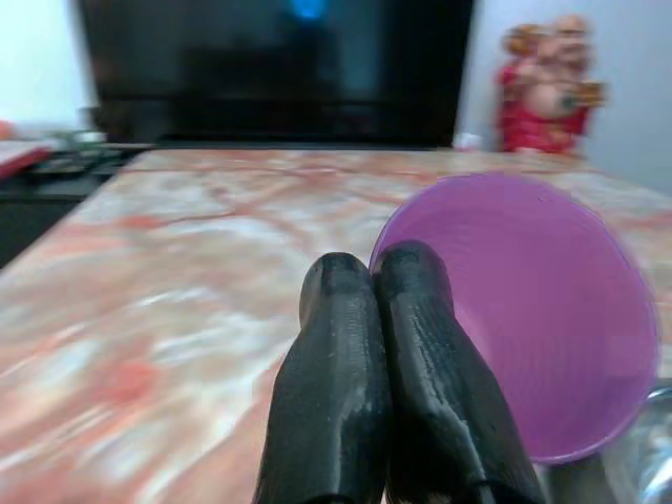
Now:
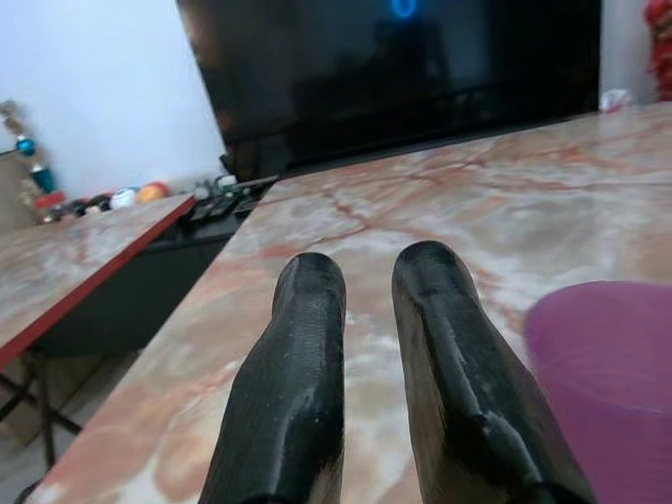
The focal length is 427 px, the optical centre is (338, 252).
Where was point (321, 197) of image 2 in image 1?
[195, 176]
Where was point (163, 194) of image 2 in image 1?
[5, 136]
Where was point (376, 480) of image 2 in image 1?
[206, 437]
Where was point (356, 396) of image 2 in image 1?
[199, 365]
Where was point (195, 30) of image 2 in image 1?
out of view
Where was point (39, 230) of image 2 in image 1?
out of view
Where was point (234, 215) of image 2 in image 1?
[90, 177]
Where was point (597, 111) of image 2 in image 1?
[451, 148]
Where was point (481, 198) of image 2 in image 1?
[344, 204]
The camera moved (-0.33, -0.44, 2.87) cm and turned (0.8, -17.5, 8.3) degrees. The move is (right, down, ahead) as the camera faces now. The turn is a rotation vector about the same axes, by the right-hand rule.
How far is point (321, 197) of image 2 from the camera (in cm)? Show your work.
In image 1: (195, 176)
Lens distortion: small
Without the rotation = (195, 176) rotated by (-0.8, 17.5, -8.3) degrees = (322, 197)
Shift in x = 322 − 321 = 1 px, too small to triangulate
Depth by eye ≈ 67.9 cm
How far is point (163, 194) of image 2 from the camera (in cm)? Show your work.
In image 1: (5, 136)
Lens distortion: small
Without the rotation = (5, 136) rotated by (-0.8, 17.5, -8.3) degrees = (169, 193)
Shift in x = 169 − 163 = 6 px, too small to triangulate
Depth by eye ≈ 143.8 cm
